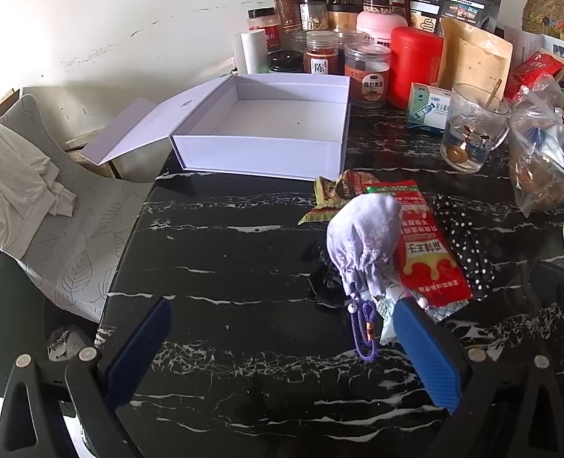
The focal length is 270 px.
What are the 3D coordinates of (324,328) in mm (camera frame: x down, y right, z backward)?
(100, 42, -252)

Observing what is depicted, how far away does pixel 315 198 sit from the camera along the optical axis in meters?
0.362

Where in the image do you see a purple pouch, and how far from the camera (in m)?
(364, 232), 0.163 m

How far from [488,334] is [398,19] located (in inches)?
24.59

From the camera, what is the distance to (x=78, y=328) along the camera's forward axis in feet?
2.525

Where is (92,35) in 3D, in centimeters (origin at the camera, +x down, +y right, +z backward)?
(-64.4, -64.7, -55.2)

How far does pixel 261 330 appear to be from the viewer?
0.257 meters

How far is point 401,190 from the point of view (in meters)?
0.237

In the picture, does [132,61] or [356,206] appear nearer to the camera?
[356,206]

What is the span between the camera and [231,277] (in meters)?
0.298

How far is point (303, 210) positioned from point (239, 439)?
280mm

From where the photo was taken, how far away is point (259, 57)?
537mm

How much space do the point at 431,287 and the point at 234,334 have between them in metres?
0.190

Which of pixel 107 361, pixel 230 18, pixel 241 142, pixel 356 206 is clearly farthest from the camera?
pixel 230 18

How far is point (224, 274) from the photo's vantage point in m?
0.301

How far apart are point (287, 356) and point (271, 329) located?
3.3cm

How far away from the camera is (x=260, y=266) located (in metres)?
0.304

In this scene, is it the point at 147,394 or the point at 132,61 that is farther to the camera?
the point at 132,61
